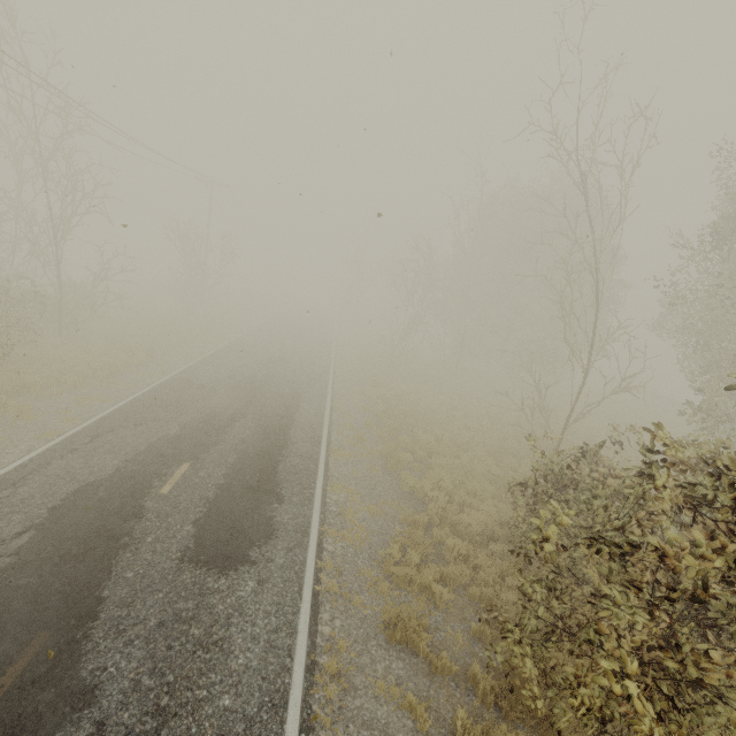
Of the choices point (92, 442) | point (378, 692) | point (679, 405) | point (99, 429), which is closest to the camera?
point (378, 692)

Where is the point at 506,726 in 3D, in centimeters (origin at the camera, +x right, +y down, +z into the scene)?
(188, 485, 498)

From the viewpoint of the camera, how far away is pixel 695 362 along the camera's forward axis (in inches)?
792

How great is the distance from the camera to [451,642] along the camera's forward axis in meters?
6.68

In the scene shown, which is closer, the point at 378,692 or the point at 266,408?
the point at 378,692

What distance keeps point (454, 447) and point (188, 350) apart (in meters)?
16.6

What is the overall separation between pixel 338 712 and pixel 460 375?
2633 cm

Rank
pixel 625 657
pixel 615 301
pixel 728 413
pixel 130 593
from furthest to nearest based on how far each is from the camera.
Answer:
pixel 615 301 → pixel 728 413 → pixel 130 593 → pixel 625 657

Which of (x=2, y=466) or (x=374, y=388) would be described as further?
(x=374, y=388)

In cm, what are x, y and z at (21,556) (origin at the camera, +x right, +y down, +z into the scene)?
(-599, 325, 636)

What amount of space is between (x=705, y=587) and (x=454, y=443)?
42.8ft

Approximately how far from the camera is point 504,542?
32.7 ft

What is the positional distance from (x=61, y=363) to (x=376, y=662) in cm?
1587

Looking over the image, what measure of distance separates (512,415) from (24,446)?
20132 mm

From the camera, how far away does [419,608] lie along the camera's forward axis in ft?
23.7

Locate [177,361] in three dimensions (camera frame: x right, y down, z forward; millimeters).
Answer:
(-10045, -334, 19422)

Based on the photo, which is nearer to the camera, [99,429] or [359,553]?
[359,553]

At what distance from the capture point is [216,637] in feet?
18.7

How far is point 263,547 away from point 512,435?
13.6 metres

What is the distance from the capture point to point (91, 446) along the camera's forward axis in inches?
394

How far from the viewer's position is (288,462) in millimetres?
11195

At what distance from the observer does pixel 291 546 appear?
26.0 feet

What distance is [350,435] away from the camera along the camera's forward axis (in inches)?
575
